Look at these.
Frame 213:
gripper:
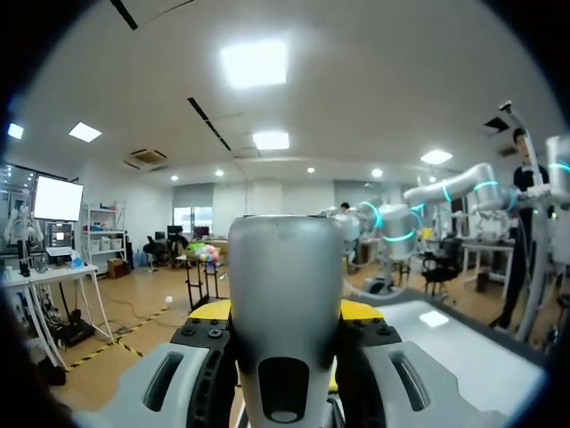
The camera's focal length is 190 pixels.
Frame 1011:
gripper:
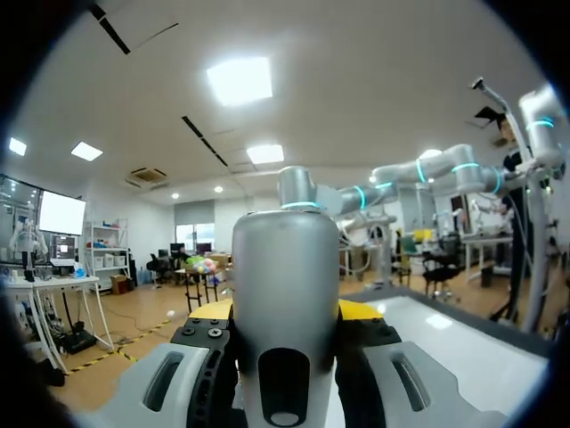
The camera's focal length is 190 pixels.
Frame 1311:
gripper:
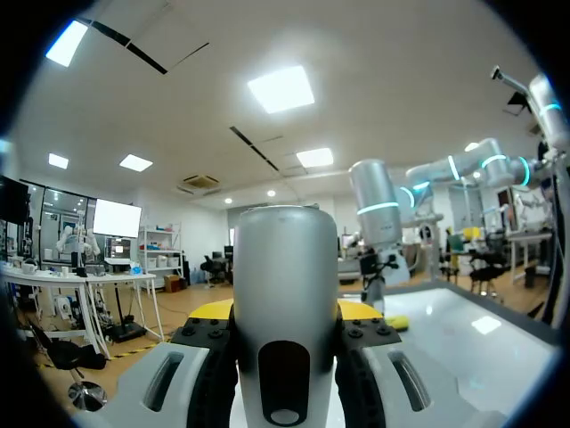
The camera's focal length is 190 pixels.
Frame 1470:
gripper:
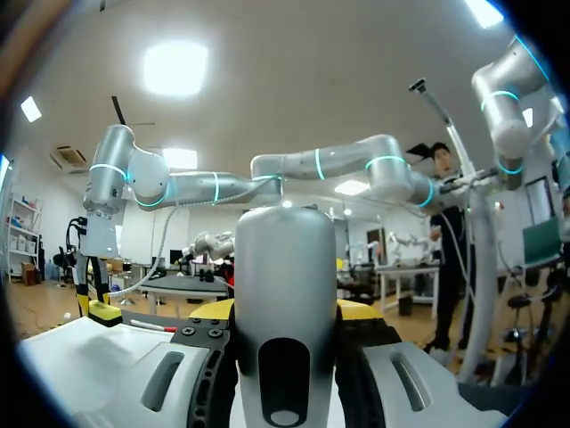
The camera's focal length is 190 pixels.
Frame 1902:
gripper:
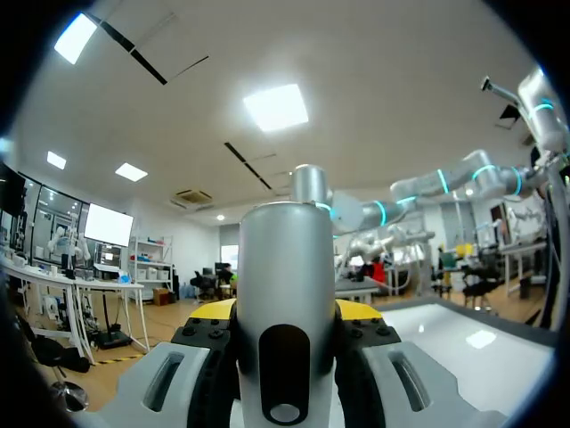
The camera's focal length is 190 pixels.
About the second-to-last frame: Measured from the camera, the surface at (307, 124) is two hundred twenty-four centimetres away.
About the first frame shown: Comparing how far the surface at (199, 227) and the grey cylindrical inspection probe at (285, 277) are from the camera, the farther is the surface at (199, 227).
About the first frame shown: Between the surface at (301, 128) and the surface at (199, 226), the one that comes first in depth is the surface at (301, 128).
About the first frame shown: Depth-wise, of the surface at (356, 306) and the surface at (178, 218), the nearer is the surface at (356, 306).
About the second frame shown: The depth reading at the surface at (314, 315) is seven centimetres.
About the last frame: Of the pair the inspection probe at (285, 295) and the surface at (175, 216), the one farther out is the surface at (175, 216).
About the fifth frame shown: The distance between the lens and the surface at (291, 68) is one hundred thirty-six centimetres.
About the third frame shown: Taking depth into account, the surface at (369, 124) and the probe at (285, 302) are two hundred ninety-four centimetres apart.
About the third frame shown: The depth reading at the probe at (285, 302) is seven centimetres.
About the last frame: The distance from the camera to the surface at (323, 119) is two hundred nine centimetres.
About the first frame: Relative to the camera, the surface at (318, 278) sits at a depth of seven centimetres.
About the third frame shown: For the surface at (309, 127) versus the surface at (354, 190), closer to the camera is the surface at (354, 190).
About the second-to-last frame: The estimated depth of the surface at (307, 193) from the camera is four hundred forty-seven centimetres.
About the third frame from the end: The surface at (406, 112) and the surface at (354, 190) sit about two hundred fifty-eight centimetres from each other.
